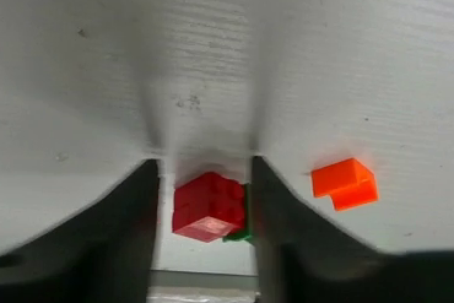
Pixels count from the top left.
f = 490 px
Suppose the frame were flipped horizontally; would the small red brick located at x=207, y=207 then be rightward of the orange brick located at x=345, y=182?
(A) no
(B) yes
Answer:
B
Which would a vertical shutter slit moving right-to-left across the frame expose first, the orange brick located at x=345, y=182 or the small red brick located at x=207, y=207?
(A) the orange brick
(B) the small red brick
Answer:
A
